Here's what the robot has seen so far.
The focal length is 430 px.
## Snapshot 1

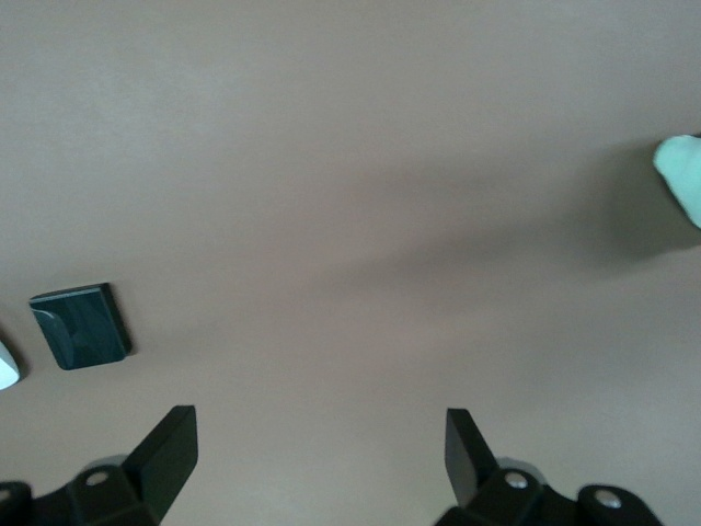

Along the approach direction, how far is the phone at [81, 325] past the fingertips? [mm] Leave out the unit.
264
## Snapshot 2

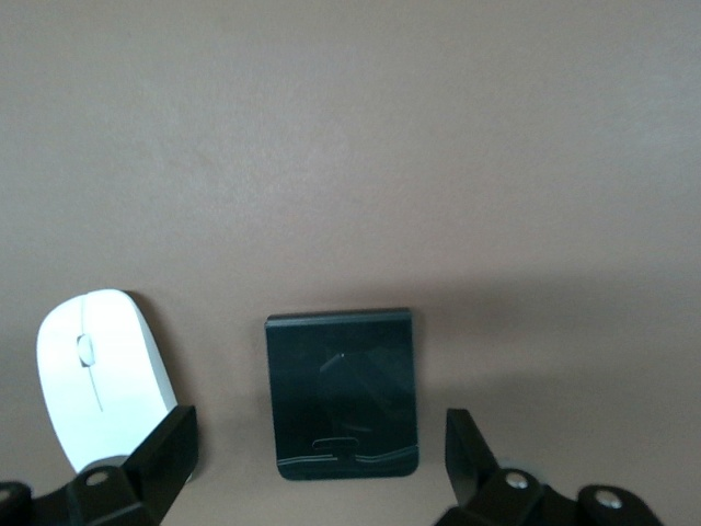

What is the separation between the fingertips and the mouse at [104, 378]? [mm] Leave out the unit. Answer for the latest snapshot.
114
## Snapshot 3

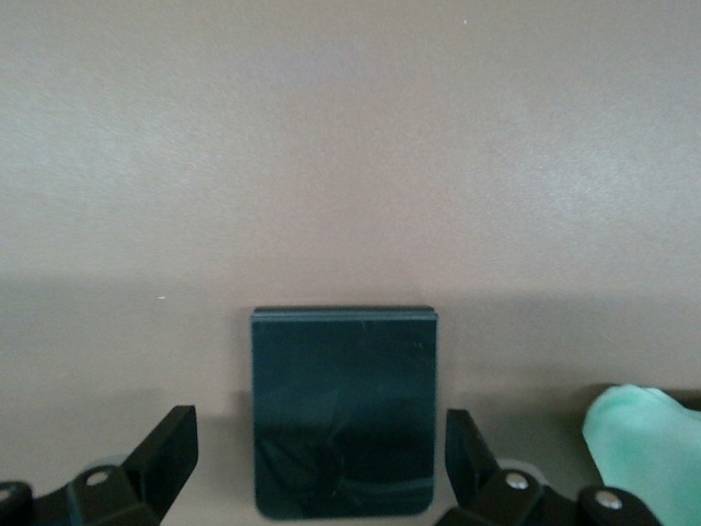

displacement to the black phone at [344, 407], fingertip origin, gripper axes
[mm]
right by 7 / up by 4 / forward by 3
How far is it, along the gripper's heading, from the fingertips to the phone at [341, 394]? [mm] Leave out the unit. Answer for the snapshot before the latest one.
44
